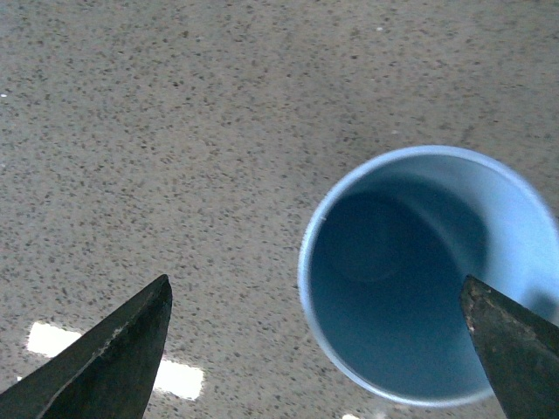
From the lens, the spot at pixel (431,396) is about 103 mm away.
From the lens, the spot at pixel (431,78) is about 206 mm away.
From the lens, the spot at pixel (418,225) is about 198 mm away.
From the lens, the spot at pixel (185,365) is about 209 mm away.
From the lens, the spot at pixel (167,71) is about 214 mm away.
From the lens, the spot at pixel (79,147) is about 215 mm away.
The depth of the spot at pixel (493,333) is 86 mm.
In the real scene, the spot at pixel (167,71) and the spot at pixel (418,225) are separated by 177 mm, point to point.
